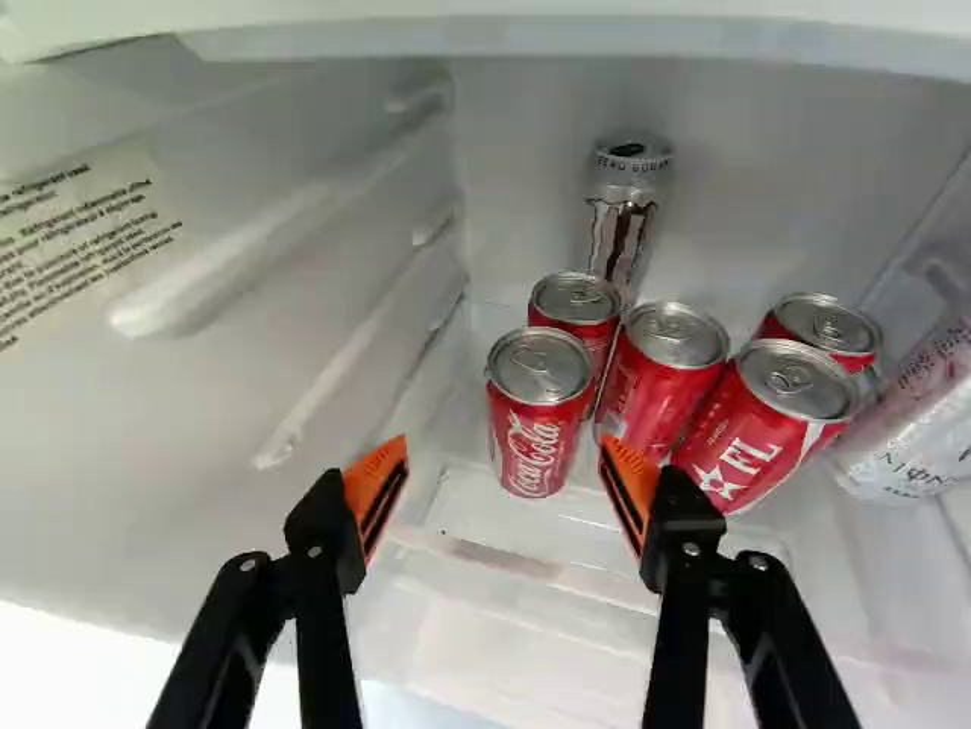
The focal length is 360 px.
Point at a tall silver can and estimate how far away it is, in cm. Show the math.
Pixel: (625, 198)
Opposite edges: (589, 209), (655, 221)
Apparent size = √((655 - 589)² + (221 - 209)²) = 67 px
Real size ≈ 4.7 cm
Distance = focal length · real size / apparent size = 360 · 4.7 / 67 = 25.3 cm
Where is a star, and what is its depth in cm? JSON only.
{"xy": [713, 474], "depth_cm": 20.8}
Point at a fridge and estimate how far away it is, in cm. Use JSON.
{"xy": [345, 186], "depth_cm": 19.4}
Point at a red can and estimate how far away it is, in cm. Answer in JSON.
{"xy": [783, 398], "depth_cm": 16.6}
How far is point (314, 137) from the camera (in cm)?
16.8
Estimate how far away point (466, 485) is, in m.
0.46
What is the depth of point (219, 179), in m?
0.13
